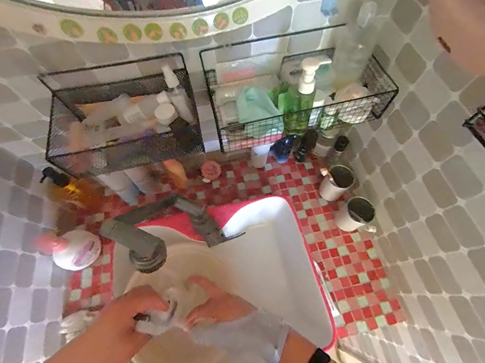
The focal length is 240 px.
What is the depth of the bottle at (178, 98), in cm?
46.8
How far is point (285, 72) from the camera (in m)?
0.412
